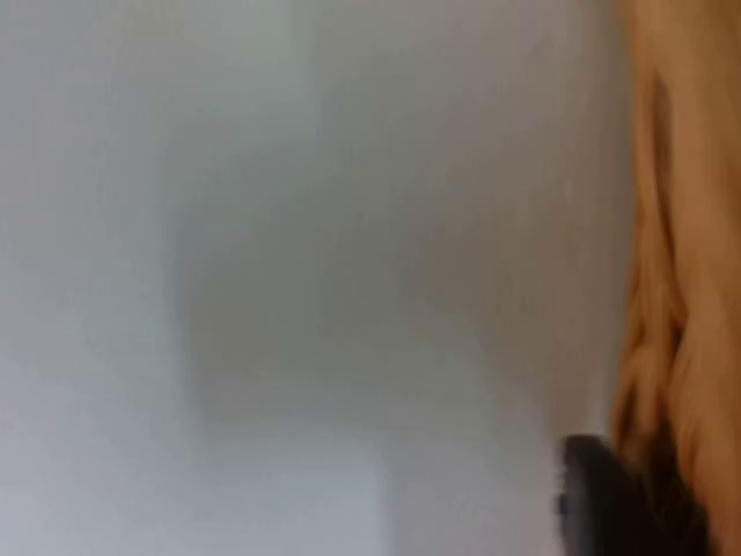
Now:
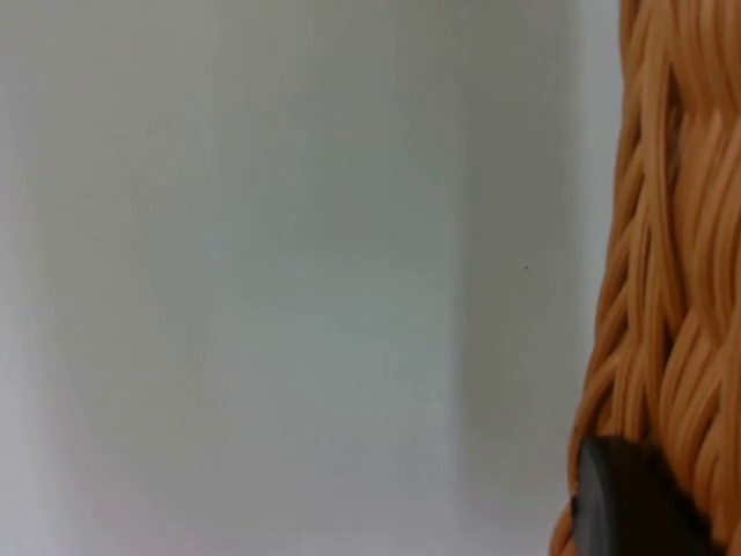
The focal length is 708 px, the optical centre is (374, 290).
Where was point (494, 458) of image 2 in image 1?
out of view
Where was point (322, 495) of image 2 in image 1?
out of view
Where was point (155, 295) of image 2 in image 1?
out of view
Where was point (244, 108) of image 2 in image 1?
[197, 384]
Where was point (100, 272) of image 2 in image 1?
out of view
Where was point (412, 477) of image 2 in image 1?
out of view
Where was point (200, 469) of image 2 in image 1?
out of view
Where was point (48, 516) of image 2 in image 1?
out of view
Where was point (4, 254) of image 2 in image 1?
out of view
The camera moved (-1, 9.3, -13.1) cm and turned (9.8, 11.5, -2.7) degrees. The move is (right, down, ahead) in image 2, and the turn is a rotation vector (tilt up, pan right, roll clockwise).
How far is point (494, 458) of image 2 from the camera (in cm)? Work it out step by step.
Match in image 1: out of view, so can't triangulate
Depth by eye: about 30.2 cm
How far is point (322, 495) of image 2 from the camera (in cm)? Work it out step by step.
Match in image 1: out of view, so can't triangulate
Depth by eye: about 26.8 cm
